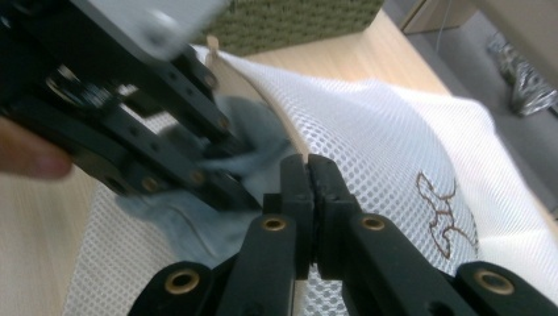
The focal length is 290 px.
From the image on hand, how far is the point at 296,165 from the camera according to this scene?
9.6 cm

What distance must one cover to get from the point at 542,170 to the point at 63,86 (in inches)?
62.77

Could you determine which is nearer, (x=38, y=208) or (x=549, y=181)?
(x=38, y=208)

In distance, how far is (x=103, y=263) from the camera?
18.2cm

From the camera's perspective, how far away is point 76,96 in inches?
4.05

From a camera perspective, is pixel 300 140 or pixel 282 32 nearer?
pixel 300 140

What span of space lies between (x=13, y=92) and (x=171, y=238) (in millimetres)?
110

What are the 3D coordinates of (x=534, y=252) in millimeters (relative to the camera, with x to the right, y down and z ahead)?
(255, 94, 283)

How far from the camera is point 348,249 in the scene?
0.232 ft

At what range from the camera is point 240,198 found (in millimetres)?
148

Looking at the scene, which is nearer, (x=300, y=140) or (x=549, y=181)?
(x=300, y=140)

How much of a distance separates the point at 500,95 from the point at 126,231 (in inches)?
64.83

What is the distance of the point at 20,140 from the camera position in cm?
9.3

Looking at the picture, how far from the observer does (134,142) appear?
4.60 inches

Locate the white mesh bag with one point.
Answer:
[396, 132]

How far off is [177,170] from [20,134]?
0.050 meters

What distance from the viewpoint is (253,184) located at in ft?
0.531

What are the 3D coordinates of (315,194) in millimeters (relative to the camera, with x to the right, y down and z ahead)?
(11, 11, 83)
